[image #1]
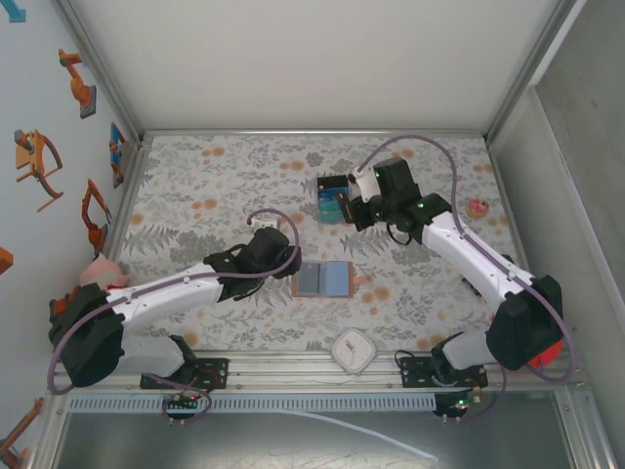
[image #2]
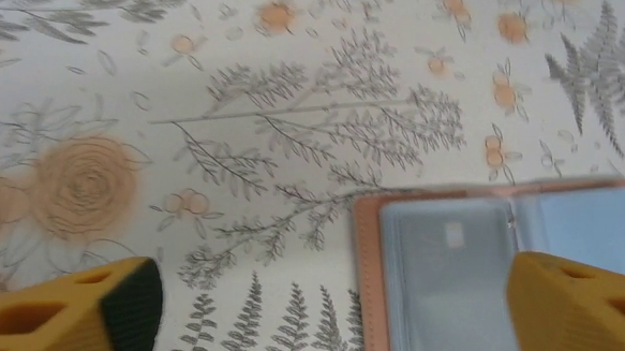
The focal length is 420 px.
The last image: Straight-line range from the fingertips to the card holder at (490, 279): 13.7 centimeters.
